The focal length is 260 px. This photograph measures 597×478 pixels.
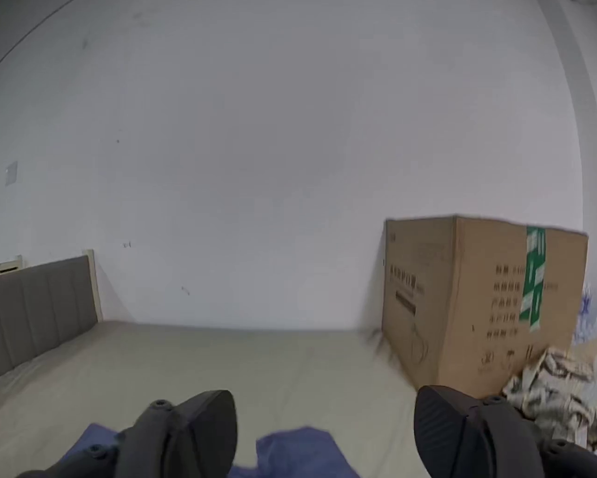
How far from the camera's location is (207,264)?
117.4cm

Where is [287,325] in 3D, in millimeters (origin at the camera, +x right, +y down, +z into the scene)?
(-57, 393, 1164)

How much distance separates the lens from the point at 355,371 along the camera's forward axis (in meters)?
0.758

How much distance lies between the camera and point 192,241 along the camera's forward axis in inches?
46.24

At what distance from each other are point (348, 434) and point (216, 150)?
1180mm

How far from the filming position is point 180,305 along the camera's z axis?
1.192 metres

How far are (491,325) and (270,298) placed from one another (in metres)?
0.890

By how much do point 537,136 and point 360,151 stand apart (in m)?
1.090

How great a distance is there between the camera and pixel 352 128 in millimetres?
1103

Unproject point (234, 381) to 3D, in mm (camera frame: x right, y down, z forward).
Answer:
(-205, 421, 708)

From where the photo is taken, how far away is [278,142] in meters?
1.128

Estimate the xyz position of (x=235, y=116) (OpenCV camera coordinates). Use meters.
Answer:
(-0.295, -0.568, 1.134)

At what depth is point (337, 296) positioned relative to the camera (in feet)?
3.756

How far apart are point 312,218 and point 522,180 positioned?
1.141 metres

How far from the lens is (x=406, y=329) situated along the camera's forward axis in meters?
0.792

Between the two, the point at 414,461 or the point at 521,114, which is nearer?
the point at 414,461

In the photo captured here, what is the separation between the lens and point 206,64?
1.129m

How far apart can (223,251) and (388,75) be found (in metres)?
1.131

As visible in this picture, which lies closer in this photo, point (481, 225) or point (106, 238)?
point (481, 225)

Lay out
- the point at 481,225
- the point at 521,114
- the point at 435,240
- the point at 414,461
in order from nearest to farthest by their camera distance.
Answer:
the point at 414,461
the point at 481,225
the point at 435,240
the point at 521,114

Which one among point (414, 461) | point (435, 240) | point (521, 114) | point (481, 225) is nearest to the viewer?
point (414, 461)

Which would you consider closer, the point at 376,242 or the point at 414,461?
the point at 414,461

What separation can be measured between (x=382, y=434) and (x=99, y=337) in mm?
1229
